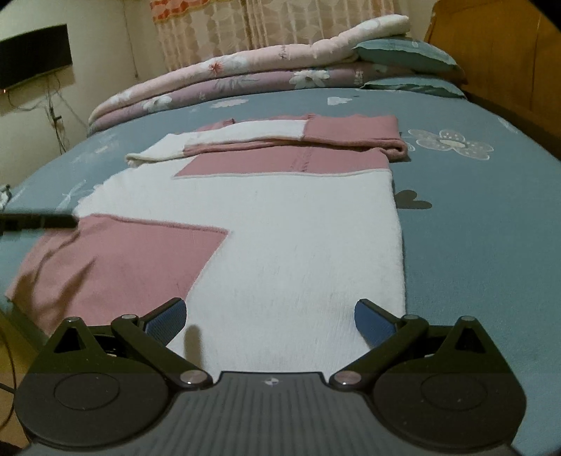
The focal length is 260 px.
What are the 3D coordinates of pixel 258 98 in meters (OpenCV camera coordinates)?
(-0.048, -0.490, 0.806)

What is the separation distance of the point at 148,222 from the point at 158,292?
10.3cm

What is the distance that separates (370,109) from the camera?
521mm

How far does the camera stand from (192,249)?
20.7cm

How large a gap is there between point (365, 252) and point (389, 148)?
199 millimetres

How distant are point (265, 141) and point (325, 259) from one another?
0.831ft

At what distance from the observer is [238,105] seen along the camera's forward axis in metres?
0.756

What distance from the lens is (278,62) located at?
0.900 m

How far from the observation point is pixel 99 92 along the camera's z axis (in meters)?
1.689

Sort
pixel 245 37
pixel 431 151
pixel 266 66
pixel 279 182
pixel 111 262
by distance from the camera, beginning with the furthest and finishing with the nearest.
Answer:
pixel 245 37 > pixel 266 66 > pixel 431 151 > pixel 279 182 > pixel 111 262

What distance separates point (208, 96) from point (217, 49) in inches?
63.49

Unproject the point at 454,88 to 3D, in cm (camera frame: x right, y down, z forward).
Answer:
(71.2, -59.8, 70.6)

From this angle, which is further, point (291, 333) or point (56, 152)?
point (56, 152)

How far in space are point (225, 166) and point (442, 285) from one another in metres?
0.283

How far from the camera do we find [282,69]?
3.029 feet

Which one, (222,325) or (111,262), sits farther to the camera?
(111,262)

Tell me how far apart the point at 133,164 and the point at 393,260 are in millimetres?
466

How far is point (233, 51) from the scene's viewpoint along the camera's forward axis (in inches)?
79.37

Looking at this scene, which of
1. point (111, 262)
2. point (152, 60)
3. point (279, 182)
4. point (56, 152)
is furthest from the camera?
point (152, 60)

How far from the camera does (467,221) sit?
0.189 metres

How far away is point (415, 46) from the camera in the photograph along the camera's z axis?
673 millimetres

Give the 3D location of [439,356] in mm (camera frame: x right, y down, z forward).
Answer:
(46, 32, 57)
